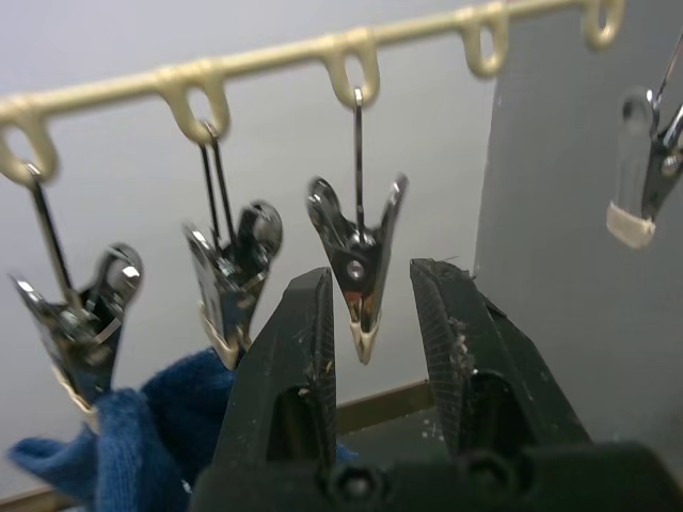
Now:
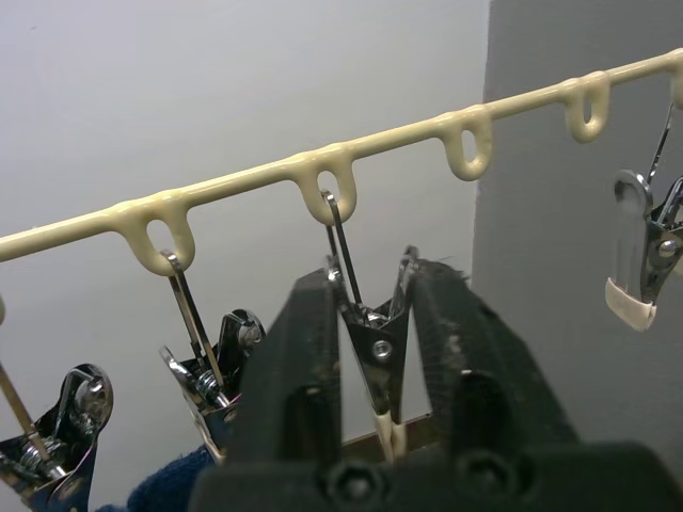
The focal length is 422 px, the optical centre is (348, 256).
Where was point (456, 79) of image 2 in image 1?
hidden
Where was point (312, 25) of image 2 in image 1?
out of view
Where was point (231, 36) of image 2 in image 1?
out of view
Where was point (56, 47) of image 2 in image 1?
out of view
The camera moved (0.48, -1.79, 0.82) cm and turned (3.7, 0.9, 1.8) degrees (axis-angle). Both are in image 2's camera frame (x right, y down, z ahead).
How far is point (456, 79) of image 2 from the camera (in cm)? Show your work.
Same point in image 1: hidden, so can't triangulate
Depth by eye ≈ 80.4 cm
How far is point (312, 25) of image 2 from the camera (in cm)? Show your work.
Same point in image 1: out of view, so can't triangulate
Depth by eye ≈ 67.9 cm
